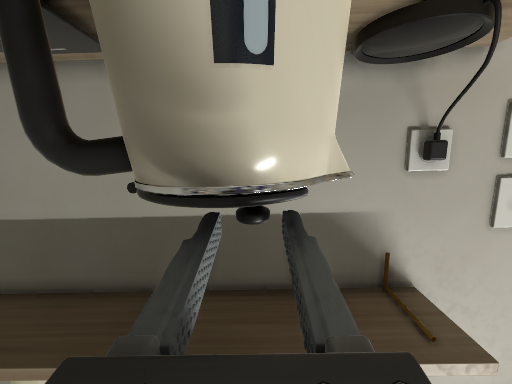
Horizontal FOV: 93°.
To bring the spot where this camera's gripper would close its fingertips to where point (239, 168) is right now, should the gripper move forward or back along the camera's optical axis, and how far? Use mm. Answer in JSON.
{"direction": "back", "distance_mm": 64}

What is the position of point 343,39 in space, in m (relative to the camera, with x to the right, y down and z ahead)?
(0.044, -0.078, 0.122)

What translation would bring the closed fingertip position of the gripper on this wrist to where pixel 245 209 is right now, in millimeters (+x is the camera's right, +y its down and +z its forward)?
(-4, -9, -6)

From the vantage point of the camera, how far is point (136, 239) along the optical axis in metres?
0.544

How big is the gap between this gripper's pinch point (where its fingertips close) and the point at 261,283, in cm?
43.7

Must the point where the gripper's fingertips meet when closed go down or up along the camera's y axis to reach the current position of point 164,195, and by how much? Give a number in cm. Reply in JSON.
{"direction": "up", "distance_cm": 1.9}

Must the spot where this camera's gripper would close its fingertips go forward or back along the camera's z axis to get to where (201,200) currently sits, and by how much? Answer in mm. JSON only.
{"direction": "back", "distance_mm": 61}

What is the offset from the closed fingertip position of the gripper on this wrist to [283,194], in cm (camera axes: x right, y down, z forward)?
(1.6, -2.0, -5.4)

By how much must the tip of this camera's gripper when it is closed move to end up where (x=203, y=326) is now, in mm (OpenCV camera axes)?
(-95, 230, 282)

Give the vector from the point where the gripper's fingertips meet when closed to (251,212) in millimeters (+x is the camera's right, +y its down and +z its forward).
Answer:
(0, -8, -10)

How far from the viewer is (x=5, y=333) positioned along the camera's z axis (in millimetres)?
445

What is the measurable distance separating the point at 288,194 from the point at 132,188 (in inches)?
3.93

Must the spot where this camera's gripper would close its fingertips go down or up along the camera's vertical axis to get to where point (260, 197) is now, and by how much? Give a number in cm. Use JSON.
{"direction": "up", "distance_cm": 1.8}

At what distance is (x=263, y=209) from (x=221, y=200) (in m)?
0.060

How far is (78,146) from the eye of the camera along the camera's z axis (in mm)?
152

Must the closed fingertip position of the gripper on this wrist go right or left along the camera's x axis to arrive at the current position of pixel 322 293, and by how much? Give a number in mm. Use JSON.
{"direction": "right", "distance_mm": 27}

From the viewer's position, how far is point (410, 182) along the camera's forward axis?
513mm

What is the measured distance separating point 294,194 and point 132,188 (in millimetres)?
102

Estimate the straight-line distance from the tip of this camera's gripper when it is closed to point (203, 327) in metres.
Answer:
0.374

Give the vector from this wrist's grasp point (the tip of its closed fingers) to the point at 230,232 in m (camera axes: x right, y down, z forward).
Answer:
(-0.054, 0.070, 0.371)
